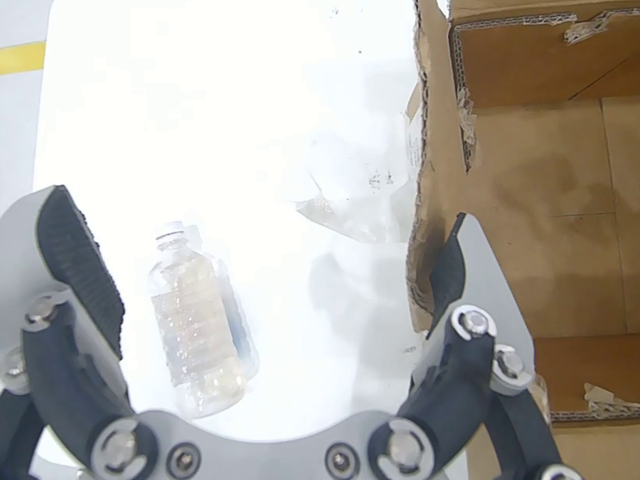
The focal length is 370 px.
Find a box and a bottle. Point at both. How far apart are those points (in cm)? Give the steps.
Box: pixel (605, 65), depth ≈ 27.6 cm
Bottle: pixel (206, 371), depth ≈ 36.1 cm
Gap across the image ≈ 42.5 cm
Depth gap = 36.1 − 27.6 = 8.5 cm
Distance = √(gap across the image² + depth gap²) = √(42.5² + 8.5²) = 43.3 cm
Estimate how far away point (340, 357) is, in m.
0.364
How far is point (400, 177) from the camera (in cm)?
37.4
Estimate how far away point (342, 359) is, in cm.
36.4
